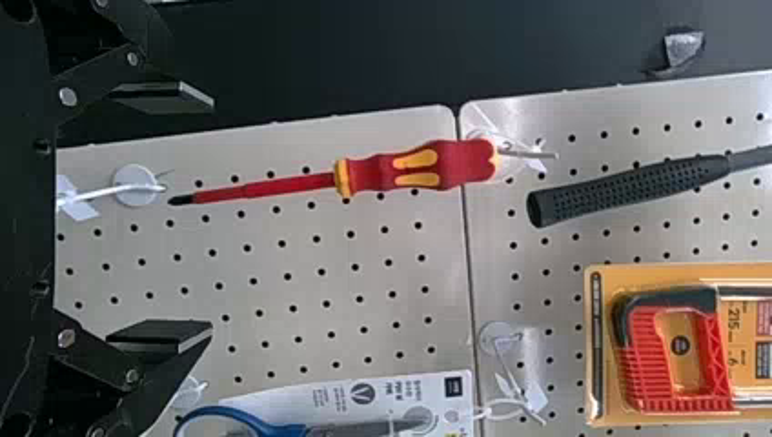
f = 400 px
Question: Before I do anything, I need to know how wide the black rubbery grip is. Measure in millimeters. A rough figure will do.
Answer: around 21 millimeters

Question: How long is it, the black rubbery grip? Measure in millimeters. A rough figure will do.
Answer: around 138 millimeters

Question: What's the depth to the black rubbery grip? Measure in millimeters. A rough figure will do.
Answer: around 261 millimeters

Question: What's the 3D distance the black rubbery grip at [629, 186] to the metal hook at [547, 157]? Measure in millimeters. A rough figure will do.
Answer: around 71 millimeters

